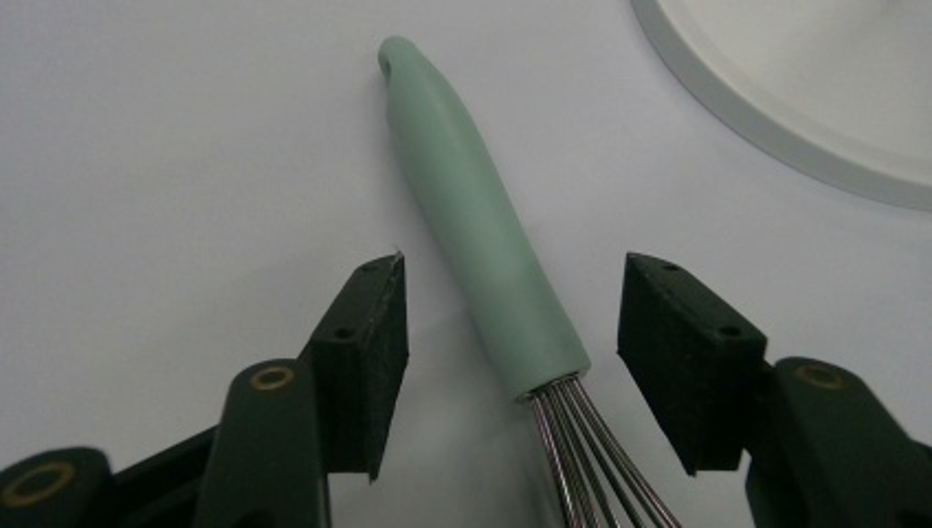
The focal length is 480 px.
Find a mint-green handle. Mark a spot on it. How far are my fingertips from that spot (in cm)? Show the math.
Where the fingertips would meet: at (506, 295), depth: about 11.4 cm
Mint-green handle: at (522, 322), depth: about 11.2 cm
Ahead = object depth - fingertip depth = 11.2 - 11.4 = -0.2 cm
Right of the fingertips: about 0.3 cm
Down from the fingertips: about 0.6 cm
Straight-line distance = sqrt(ahead^2 + right^2 + down^2) = sqrt((-0.2)^2 + 0.3^2 + 0.6^2) = 0.7 cm
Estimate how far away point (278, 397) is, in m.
0.062
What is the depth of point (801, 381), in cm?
6.5
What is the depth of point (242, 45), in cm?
17.0
